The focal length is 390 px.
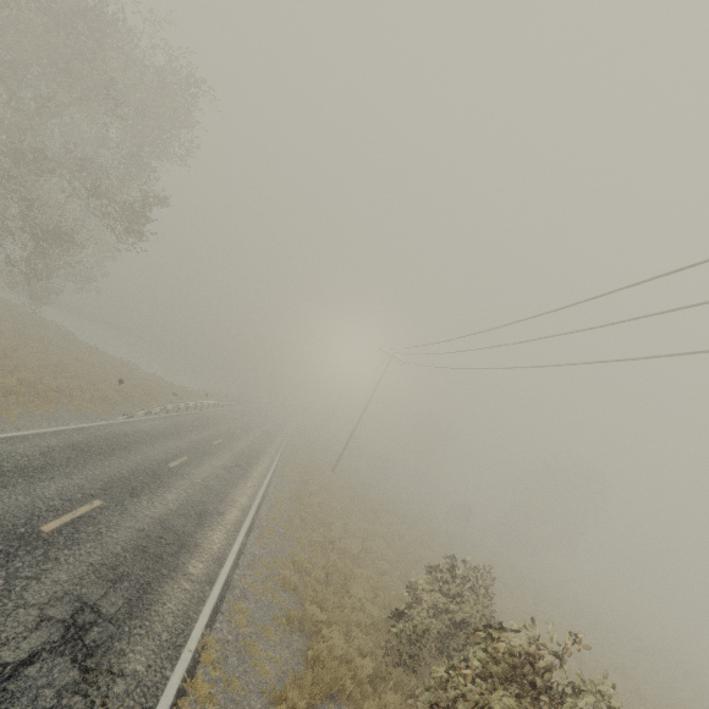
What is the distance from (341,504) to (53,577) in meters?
18.1

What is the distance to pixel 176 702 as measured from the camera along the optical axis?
19.5ft

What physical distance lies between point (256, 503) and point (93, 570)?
9401 millimetres

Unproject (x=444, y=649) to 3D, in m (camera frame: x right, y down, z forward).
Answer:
(2.32, 7.65, 10.42)

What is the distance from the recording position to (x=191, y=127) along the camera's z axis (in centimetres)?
2177

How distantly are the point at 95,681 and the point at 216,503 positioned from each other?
8.74m

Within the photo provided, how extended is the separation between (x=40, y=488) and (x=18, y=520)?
164 centimetres

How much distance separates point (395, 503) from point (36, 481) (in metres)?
31.3

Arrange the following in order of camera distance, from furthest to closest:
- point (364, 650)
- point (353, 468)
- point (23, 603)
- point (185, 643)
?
point (353, 468) → point (364, 650) → point (185, 643) → point (23, 603)

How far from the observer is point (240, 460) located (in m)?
21.9

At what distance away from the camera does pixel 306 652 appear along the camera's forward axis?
872 centimetres

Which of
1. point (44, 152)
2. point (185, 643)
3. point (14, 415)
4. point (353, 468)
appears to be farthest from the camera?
point (353, 468)

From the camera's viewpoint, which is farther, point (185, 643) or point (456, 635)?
point (456, 635)

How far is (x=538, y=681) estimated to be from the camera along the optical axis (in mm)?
6415

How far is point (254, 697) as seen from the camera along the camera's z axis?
6969 millimetres

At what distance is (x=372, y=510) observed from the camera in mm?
27632

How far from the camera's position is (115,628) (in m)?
6.46

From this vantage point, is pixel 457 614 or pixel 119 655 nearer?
pixel 119 655

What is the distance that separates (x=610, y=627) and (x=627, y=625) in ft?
28.9
